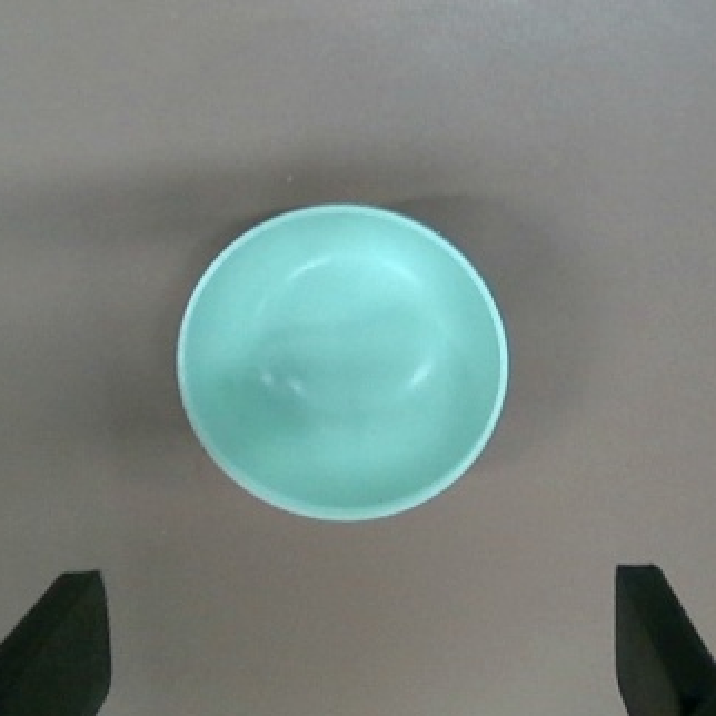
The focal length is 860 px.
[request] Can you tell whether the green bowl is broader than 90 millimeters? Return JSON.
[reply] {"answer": true}
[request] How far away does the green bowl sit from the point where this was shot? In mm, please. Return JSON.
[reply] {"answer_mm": 388}
